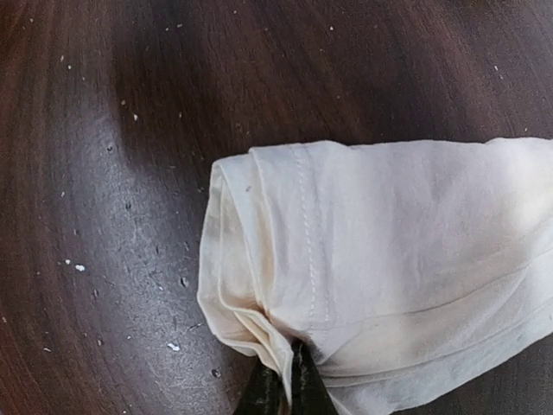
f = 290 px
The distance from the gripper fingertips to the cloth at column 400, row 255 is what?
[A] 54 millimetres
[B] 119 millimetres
A

